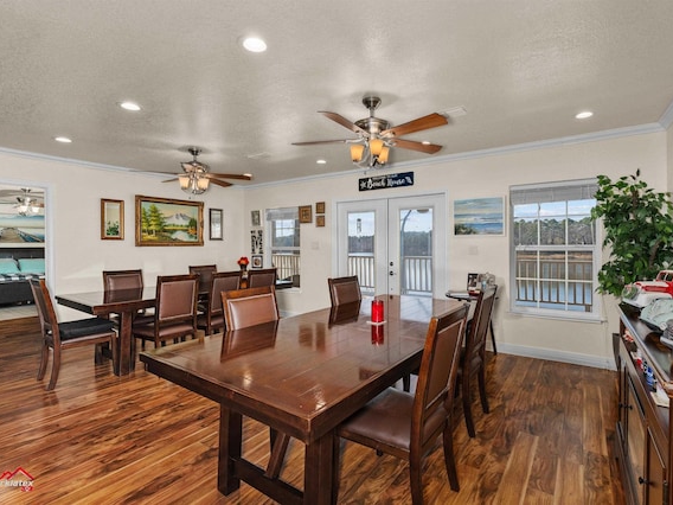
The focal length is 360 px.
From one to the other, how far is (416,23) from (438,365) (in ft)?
5.74

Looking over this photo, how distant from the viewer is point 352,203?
563 centimetres

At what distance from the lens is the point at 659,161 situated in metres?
3.29

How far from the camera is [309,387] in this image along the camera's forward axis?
132 centimetres

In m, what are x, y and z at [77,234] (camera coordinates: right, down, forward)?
(-3.58, -0.25, 5.14)

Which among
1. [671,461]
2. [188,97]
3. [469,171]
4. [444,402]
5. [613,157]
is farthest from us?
[469,171]

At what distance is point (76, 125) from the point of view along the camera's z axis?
11.8 feet

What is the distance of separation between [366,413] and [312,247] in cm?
445

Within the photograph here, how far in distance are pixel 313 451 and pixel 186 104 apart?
2859 millimetres

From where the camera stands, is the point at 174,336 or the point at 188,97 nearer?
the point at 188,97

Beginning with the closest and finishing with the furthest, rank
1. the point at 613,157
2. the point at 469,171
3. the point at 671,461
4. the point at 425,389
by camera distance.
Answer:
the point at 671,461, the point at 425,389, the point at 613,157, the point at 469,171

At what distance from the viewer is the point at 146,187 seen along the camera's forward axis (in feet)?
19.0

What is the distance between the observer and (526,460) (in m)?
2.11

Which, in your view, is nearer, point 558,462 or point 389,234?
point 558,462

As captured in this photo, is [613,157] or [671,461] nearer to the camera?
[671,461]

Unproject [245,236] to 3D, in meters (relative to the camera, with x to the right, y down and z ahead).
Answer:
(-1.76, -0.31, 7.08)

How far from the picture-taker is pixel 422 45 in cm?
208

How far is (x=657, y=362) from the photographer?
1073 mm

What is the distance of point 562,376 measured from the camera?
134 inches

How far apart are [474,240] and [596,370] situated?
1.86 metres

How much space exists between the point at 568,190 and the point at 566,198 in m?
0.09

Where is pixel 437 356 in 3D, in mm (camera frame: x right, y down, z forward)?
(442, 450, 1527)

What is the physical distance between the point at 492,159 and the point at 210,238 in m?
4.92
